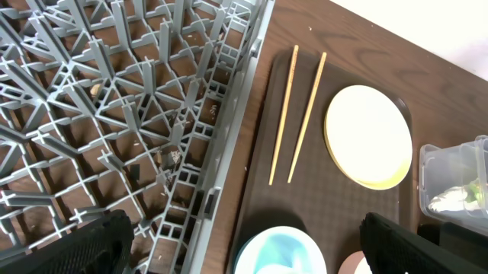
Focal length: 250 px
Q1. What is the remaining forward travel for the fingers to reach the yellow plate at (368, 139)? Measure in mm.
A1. about 324 millimetres

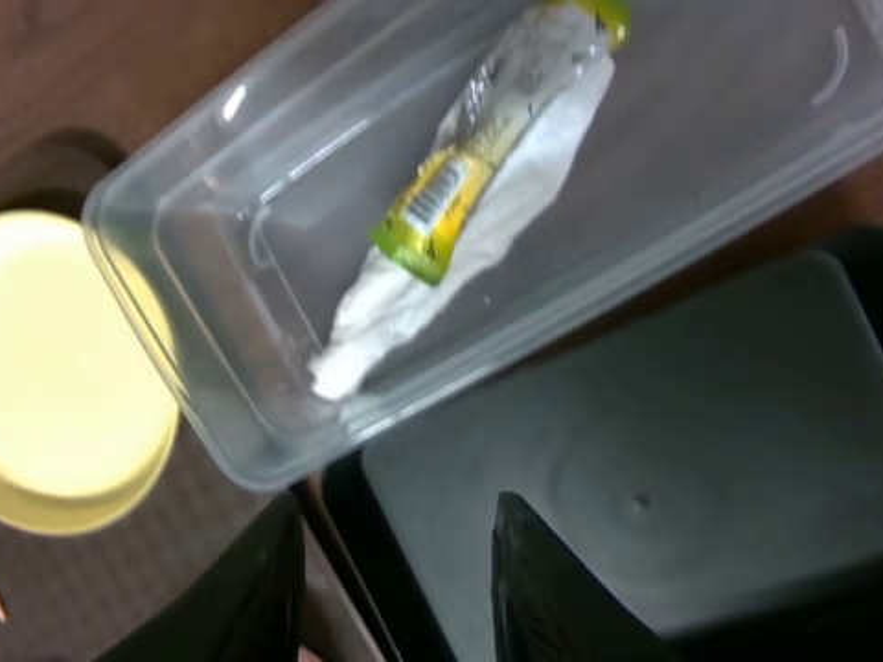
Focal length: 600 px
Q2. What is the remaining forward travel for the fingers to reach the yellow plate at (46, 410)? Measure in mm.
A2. about 232 millimetres

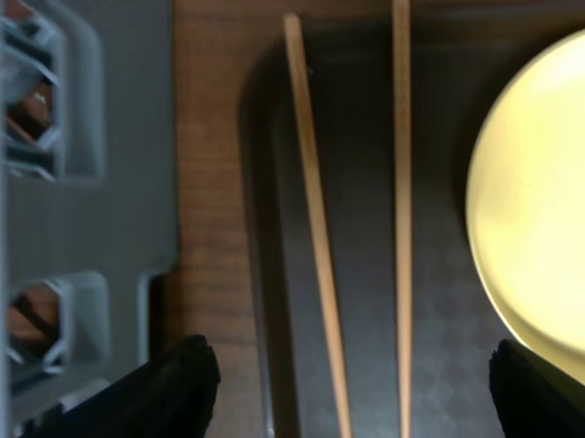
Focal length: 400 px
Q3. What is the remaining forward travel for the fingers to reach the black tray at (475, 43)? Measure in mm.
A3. about 162 millimetres

